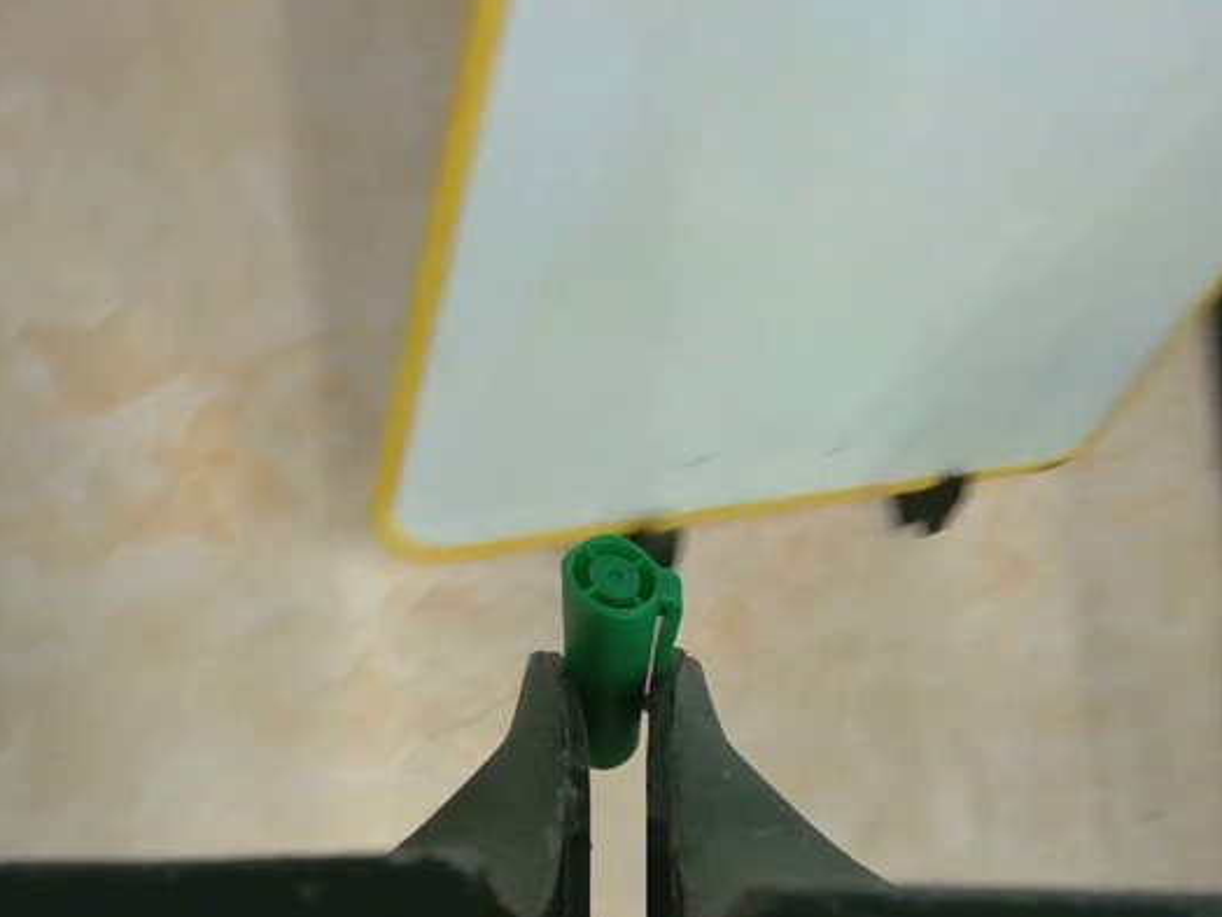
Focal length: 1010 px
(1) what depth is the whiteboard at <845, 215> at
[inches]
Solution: 11
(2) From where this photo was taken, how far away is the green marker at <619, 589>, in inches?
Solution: 5
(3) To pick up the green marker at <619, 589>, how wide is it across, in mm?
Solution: 13
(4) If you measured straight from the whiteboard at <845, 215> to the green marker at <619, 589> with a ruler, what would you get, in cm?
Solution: 19
